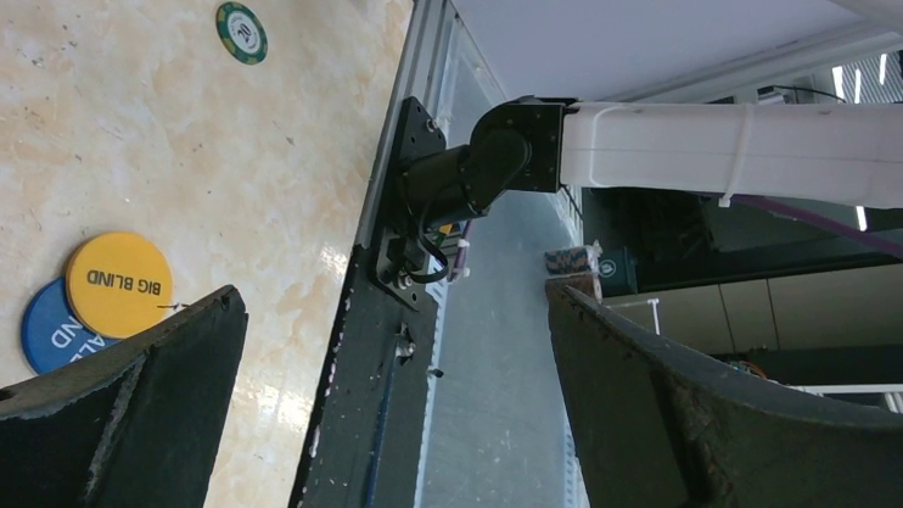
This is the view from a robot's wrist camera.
For the fingertips to be even with the yellow disc near <119, 274>, the arm must advance 54 mm.
Only counting the approach direction, the green chip is forward of the fingertip plane by 231 mm.
Along the gripper's pointing direction, the blue disc near <59, 341> lies ahead of the fingertips by 20 mm.
Laterally, the blue disc near <59, 341> lies away from the gripper tips by 136 mm to the left.
